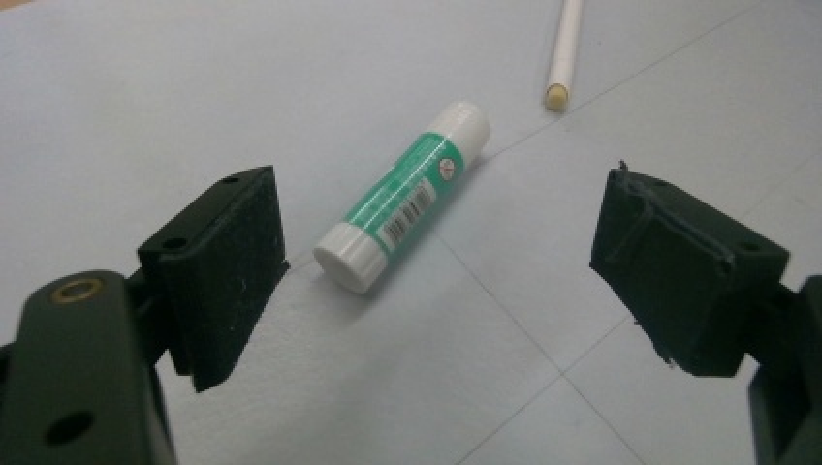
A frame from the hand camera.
Judging by the photo, is the white stick at (557, 93) more to the left or more to the right than the glue stick at (355, 250)?
right
Is the glue stick at (355, 250) narrow enough for the jaws at an opening of 4.6 centimetres?
Yes
Image-space vertical direction of the white stick at (557, 93) relative to the glue stick at (355, 250): up or down?
up
